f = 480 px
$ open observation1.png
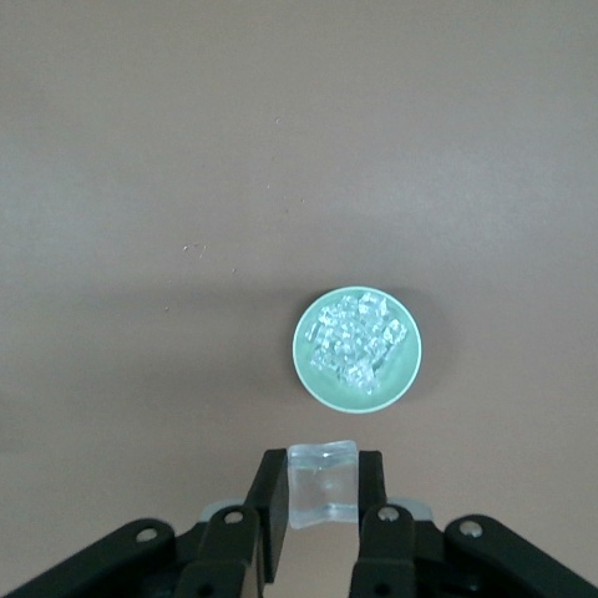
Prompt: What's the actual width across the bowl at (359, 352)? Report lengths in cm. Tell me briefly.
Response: Maybe 13.7 cm.

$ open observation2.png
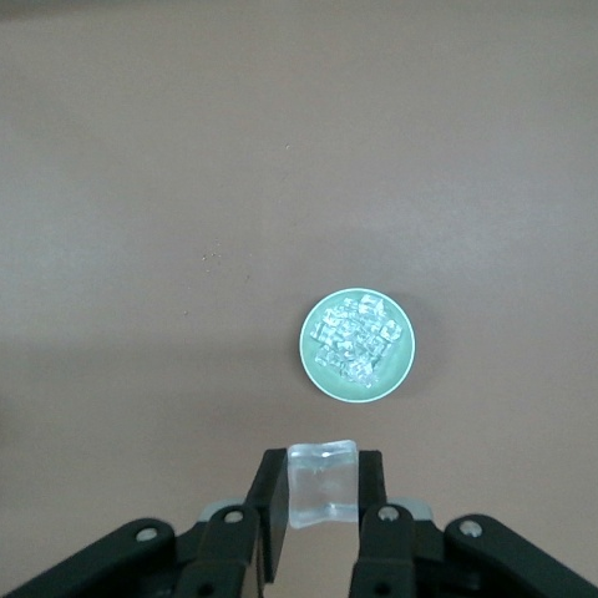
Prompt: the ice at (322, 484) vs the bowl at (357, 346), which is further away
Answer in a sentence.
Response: The bowl sits farther back.

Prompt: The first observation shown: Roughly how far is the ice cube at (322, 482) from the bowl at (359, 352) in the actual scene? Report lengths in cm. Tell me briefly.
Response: Close to 38.1 cm.

